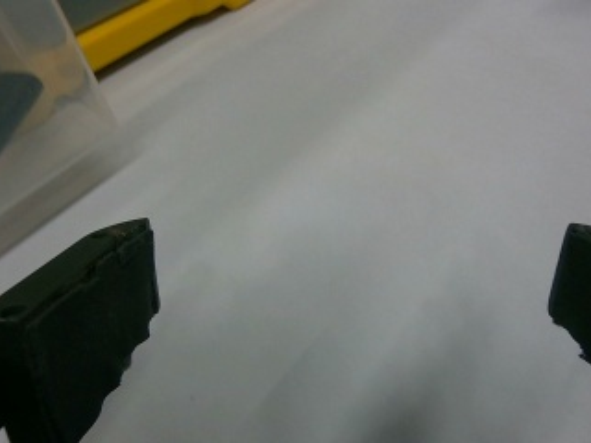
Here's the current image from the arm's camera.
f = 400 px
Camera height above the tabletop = 0.139 meters
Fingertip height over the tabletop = 0.042 meters
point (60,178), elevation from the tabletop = 0.000 meters
